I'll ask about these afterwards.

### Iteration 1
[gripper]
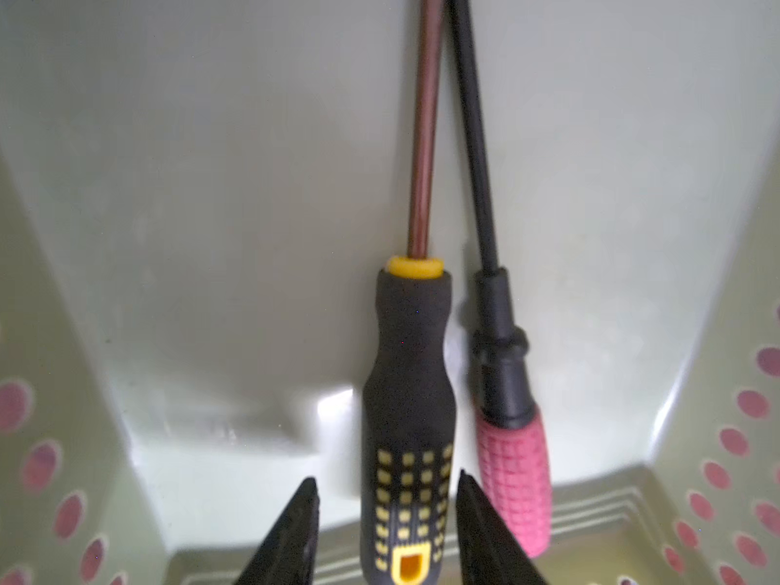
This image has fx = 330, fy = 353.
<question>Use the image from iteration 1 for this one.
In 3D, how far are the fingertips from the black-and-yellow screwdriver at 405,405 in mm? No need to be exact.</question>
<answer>27 mm</answer>

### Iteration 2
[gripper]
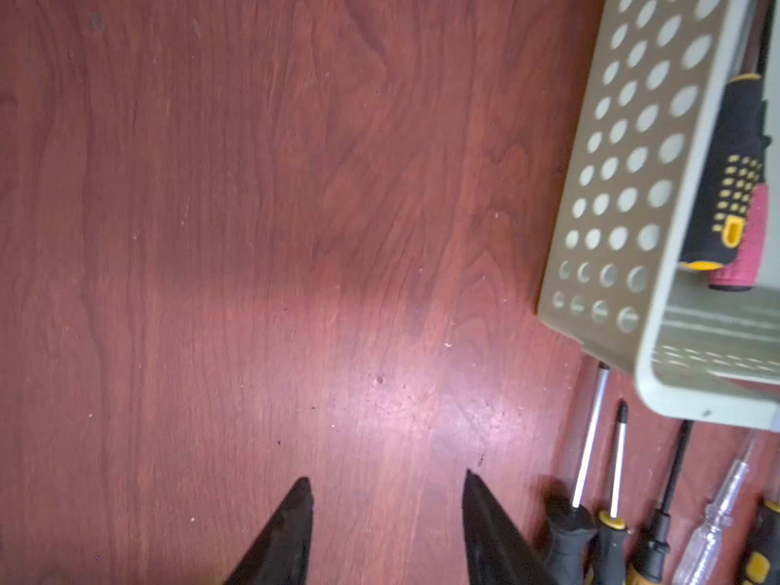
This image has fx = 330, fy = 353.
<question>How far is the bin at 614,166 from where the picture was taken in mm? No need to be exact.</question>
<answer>143 mm</answer>
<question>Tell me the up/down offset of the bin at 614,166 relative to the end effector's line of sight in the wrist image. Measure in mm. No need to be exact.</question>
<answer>up by 71 mm</answer>

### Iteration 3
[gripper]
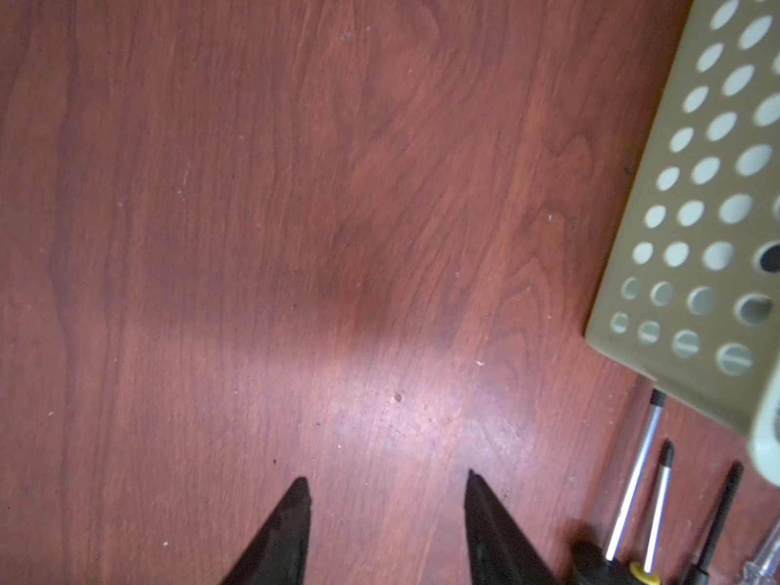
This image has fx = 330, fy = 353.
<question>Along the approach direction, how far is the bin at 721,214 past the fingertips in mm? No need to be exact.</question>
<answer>50 mm</answer>
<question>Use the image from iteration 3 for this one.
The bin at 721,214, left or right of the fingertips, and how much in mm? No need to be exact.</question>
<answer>right by 112 mm</answer>
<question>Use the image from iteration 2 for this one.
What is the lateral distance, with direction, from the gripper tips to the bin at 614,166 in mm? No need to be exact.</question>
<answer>right by 97 mm</answer>
